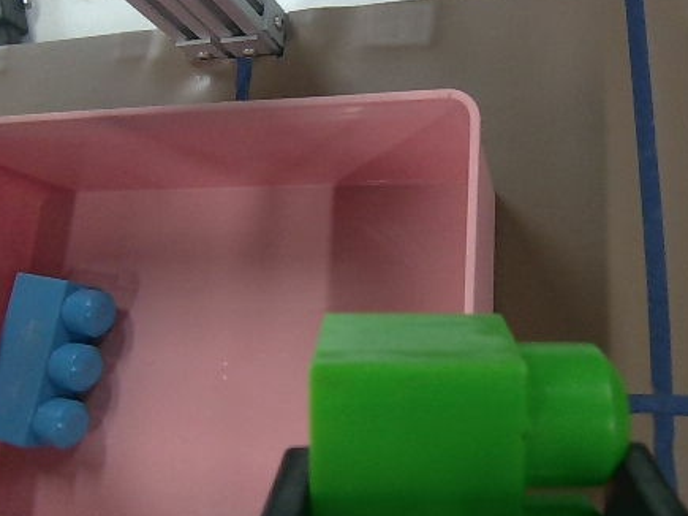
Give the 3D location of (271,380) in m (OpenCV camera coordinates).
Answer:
(-0.040, 0.069, 0.423)

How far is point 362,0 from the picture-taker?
545 millimetres

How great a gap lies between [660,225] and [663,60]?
0.092 m

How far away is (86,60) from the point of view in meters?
0.522

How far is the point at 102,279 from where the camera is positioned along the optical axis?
1.563ft

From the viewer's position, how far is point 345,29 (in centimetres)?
45.4

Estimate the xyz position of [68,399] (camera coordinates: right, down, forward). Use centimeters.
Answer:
(-15.8, 8.1, 44.4)

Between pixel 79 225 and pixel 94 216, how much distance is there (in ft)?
0.038

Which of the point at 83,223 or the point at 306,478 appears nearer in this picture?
the point at 306,478

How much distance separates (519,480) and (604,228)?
275mm

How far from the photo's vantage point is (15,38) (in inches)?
25.09

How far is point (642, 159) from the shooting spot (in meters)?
0.376

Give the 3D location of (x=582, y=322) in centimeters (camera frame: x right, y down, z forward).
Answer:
(12.3, 3.3, 37.2)

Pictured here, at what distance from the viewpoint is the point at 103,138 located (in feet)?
1.320

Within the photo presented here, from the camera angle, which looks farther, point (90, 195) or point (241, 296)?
point (90, 195)

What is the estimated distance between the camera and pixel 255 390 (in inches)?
16.76

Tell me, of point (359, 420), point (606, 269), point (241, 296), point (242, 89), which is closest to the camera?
point (359, 420)

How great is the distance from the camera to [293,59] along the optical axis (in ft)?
1.517

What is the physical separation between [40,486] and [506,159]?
336 mm

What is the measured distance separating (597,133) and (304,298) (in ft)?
0.615

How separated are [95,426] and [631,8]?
1.294ft

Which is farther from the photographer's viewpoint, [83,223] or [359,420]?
[83,223]

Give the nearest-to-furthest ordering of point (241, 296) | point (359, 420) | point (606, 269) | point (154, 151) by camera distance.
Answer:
point (359, 420) → point (606, 269) → point (154, 151) → point (241, 296)
